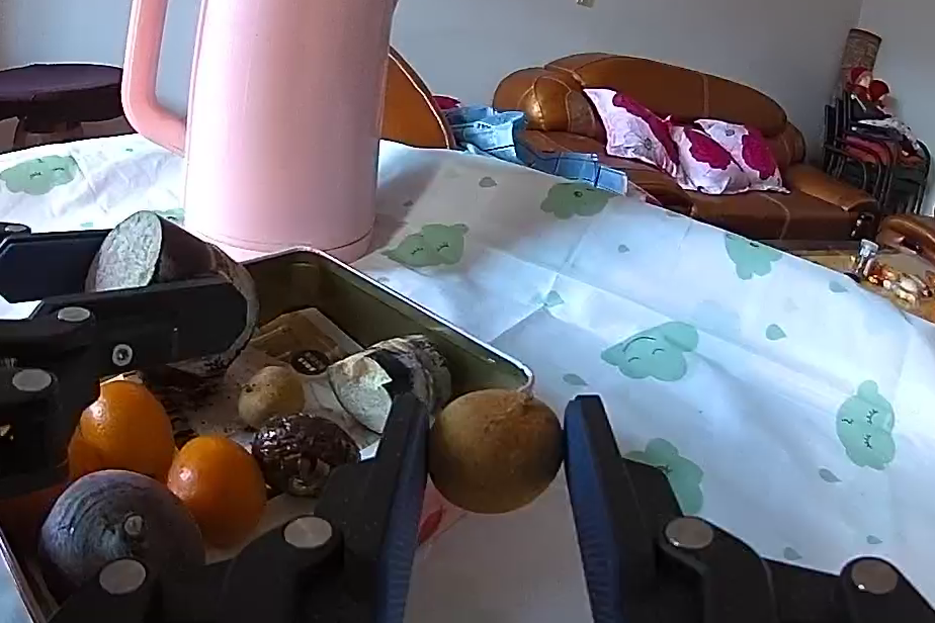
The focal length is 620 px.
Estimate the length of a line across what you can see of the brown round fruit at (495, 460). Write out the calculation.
Real span ≈ 2.5 cm
Edge pixels: (495, 388), (495, 514)
Span in the image = 514 - 388 = 126 px
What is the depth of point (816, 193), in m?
3.067
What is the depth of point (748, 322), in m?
0.376
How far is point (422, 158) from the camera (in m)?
0.500
